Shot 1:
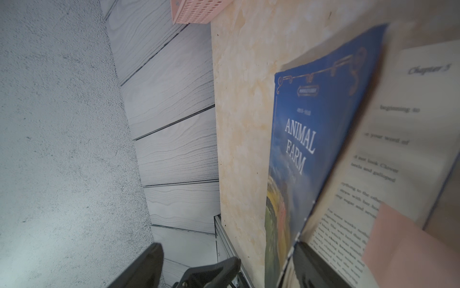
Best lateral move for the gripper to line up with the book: right.
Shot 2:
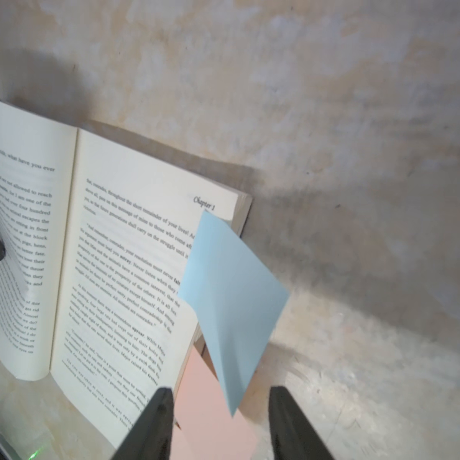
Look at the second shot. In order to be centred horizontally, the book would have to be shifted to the right.
